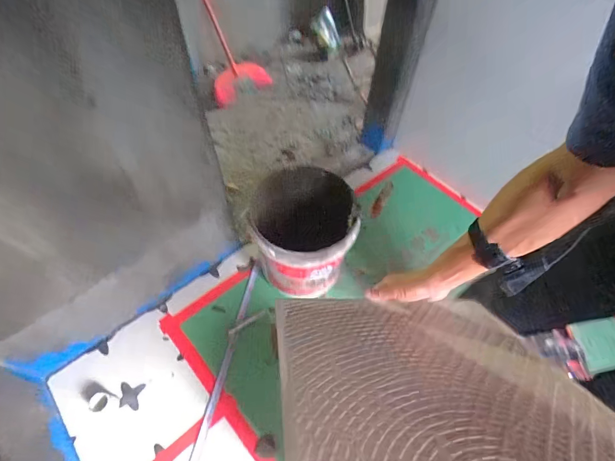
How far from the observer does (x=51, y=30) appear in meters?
0.511

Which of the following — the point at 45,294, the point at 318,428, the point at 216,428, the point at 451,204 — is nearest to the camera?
the point at 318,428

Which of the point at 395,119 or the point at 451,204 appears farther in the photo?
the point at 395,119

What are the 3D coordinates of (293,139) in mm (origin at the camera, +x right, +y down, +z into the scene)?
(-65, -411, 1532)

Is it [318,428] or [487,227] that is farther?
[487,227]

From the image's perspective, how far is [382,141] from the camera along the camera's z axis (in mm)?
1523

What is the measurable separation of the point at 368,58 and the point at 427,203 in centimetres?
76.7

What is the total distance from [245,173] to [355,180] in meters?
0.482

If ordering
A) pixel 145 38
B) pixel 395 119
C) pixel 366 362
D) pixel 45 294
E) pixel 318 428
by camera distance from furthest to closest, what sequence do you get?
pixel 395 119 > pixel 45 294 > pixel 145 38 > pixel 366 362 > pixel 318 428

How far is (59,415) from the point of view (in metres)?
0.940

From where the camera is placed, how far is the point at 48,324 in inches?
35.22

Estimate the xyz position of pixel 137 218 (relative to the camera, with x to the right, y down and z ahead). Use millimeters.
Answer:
(-454, -32, 901)

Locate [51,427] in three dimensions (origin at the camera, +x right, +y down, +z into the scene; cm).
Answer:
(-67.6, 52.1, 89.8)

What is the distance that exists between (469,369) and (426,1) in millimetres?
1092

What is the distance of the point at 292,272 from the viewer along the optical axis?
1010 millimetres

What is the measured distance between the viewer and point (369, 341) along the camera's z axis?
530mm

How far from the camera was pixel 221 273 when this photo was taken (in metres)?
1.221

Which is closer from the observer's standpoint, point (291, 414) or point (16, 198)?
point (291, 414)

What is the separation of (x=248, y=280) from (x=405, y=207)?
65.9cm

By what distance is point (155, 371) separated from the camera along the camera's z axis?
40.71 inches

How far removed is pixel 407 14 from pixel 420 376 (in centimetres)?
110.9

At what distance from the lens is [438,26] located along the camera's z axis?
120.8 cm

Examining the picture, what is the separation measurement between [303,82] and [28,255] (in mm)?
1372
